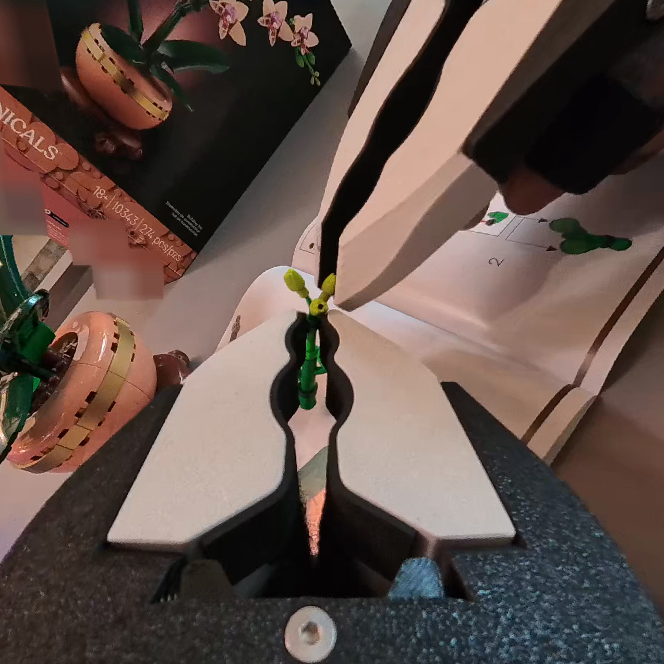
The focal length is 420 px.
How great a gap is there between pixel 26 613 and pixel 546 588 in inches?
2.75

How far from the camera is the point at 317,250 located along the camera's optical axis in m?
0.135

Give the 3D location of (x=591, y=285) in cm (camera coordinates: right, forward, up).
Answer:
(8.8, 15.0, 1.5)

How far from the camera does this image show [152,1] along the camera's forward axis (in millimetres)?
273

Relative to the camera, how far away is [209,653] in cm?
4.6

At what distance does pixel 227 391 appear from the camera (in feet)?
0.299

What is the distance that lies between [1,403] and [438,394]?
6.80 inches

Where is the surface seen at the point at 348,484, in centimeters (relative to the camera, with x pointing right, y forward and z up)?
(0.2, 7.2, -2.6)

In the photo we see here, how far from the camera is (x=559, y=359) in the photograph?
0.143 meters

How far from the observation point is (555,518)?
6.8 cm

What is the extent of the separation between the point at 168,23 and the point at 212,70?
0.125 ft

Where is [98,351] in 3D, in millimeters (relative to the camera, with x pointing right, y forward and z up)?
(-106, 183, -9)

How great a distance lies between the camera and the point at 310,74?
1.198 ft

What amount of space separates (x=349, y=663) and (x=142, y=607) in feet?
0.092

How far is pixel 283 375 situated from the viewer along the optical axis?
0.318 ft

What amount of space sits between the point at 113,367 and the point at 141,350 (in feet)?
0.079

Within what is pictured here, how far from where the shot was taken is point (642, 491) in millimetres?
115

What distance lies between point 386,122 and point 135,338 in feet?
0.502
